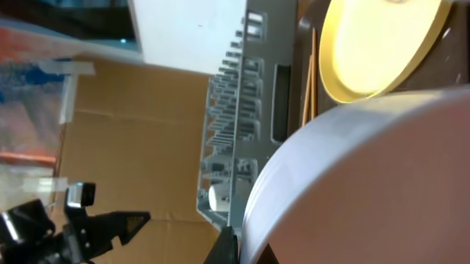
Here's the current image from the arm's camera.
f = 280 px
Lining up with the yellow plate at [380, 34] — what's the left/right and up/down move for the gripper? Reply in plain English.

Shift 5.8 in right and 2.3 in up.

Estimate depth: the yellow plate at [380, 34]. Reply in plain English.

The camera is 11.6 in from the yellow plate at [380, 34].

